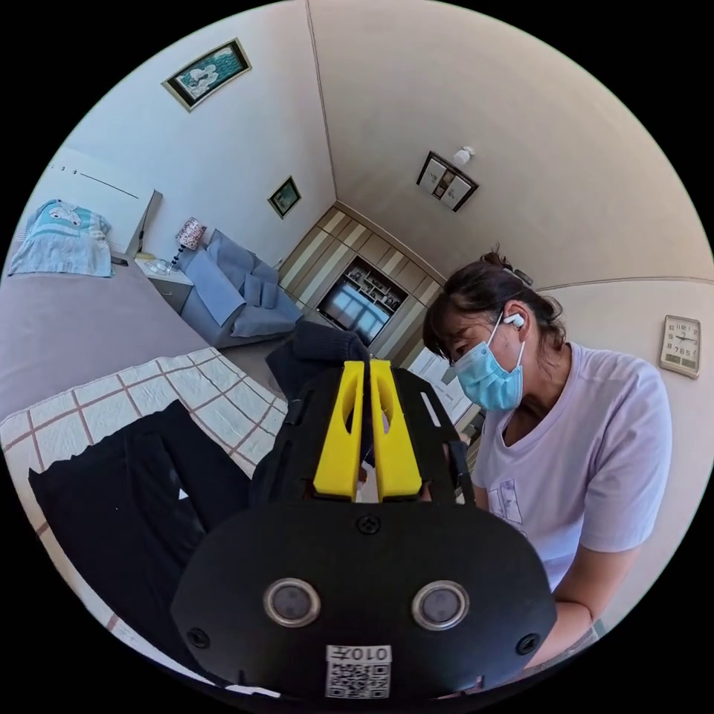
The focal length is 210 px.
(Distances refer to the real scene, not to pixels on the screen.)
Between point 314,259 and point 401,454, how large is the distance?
3670mm

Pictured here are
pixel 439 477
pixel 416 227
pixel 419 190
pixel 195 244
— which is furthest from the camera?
pixel 416 227

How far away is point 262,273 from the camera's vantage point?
7.653ft

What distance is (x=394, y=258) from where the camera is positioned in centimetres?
325.3

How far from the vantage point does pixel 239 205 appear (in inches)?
57.96

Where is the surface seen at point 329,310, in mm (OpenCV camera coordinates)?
(-519, -908, 3384)

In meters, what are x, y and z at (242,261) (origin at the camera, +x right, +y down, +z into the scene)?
(-1.244, -1.084, 1.818)

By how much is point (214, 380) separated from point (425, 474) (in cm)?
81.8

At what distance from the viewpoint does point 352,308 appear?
3434 mm

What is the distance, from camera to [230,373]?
77.0 centimetres

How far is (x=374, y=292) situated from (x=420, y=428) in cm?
357.4

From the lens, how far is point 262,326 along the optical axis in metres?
1.977

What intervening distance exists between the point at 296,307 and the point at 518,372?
3.103 m

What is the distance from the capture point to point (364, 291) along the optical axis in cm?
340.7

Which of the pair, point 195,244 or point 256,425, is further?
point 195,244

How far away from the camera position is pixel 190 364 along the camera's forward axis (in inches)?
24.10

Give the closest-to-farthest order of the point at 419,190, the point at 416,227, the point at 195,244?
the point at 195,244 < the point at 419,190 < the point at 416,227

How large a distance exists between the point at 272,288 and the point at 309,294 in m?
0.792

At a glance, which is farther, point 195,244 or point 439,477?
point 195,244

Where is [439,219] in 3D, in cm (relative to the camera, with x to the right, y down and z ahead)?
(98.9, -181.7, 212.7)

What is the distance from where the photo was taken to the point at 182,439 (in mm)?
378

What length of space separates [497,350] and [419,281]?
11.473ft

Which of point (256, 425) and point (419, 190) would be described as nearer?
point (256, 425)
